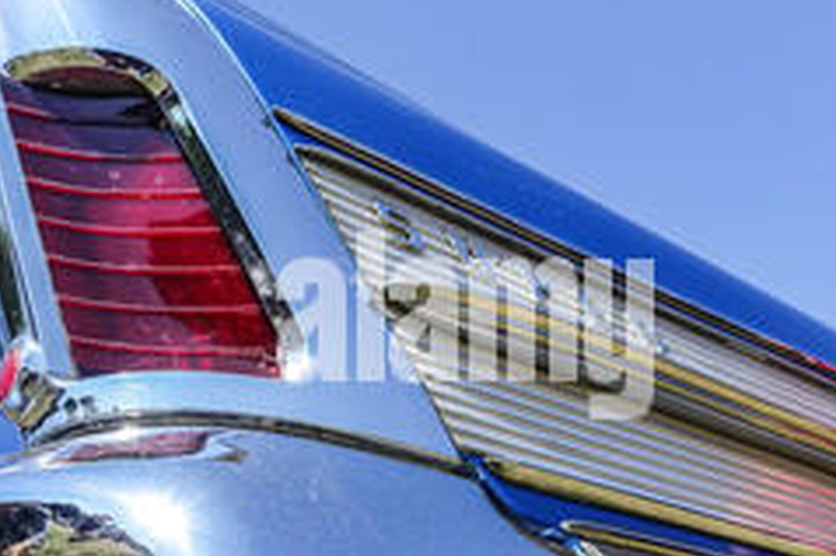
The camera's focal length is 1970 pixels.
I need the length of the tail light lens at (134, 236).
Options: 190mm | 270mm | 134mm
190mm
